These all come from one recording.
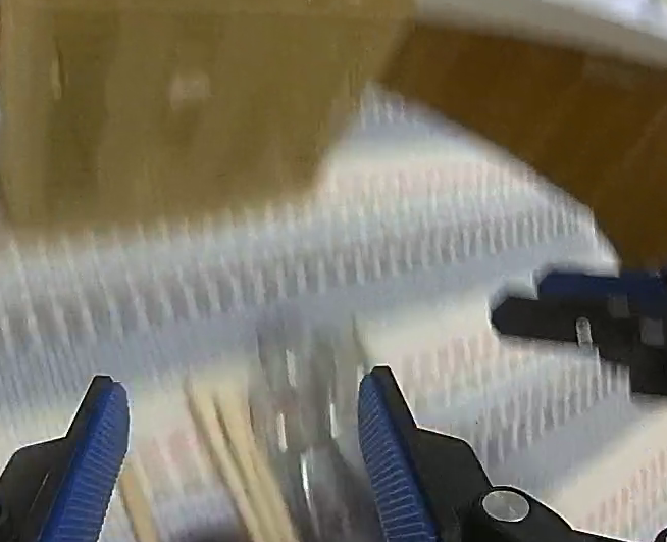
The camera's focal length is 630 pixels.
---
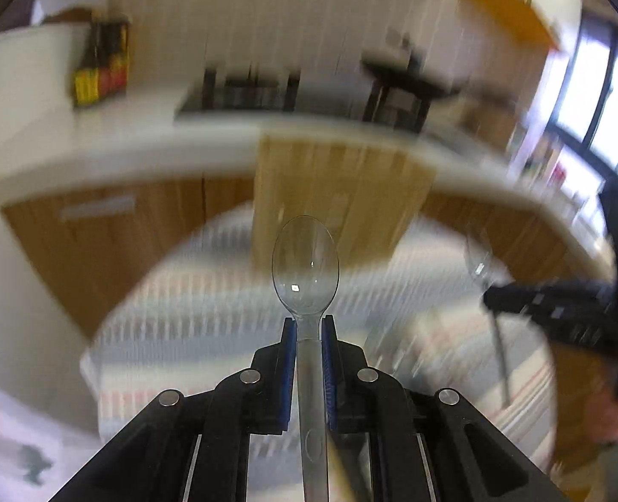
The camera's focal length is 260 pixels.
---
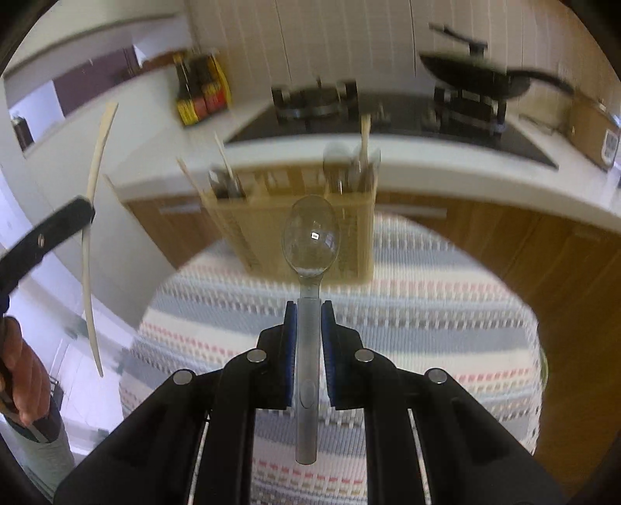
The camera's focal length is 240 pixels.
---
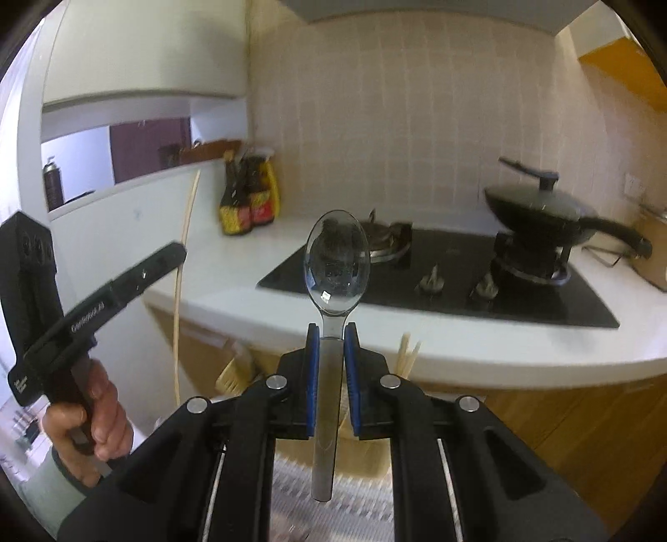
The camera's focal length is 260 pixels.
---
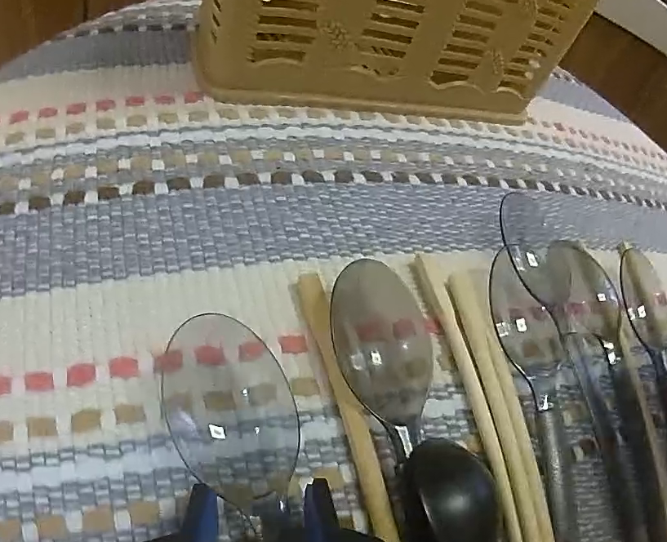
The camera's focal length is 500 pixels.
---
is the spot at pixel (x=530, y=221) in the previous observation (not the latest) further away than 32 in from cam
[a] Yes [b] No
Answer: b
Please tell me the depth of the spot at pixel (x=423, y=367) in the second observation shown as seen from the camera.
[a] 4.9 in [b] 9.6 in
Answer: b
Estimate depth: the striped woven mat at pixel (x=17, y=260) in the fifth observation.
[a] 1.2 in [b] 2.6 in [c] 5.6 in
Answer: c
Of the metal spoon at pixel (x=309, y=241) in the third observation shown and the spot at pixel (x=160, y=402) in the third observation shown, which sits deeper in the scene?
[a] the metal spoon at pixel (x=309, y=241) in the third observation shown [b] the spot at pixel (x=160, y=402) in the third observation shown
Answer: a
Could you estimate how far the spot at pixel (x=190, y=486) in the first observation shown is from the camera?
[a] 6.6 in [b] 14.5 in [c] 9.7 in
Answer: c
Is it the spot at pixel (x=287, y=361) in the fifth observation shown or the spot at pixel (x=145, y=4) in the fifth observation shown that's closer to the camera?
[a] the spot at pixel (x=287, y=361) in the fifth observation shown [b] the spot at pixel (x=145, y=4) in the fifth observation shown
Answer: a
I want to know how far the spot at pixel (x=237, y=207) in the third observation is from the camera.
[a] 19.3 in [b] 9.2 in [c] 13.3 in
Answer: b
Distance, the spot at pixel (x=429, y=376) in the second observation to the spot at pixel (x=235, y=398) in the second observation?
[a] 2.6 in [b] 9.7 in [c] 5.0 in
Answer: b
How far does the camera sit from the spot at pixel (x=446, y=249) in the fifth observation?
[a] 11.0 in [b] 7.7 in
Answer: b
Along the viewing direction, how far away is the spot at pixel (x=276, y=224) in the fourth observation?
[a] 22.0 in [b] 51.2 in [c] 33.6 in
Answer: c
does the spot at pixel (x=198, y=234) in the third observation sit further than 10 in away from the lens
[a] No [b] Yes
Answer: b
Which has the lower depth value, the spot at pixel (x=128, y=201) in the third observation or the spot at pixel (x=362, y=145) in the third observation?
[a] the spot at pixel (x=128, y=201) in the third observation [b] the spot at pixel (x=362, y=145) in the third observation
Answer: b
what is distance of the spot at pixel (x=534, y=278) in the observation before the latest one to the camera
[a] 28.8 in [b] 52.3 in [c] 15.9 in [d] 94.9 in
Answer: c
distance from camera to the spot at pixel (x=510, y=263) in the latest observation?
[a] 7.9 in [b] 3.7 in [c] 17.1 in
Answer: a
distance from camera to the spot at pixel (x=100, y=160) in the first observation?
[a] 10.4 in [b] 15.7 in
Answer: a
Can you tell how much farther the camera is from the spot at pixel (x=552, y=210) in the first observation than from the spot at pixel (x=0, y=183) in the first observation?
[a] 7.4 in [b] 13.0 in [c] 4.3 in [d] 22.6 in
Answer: a
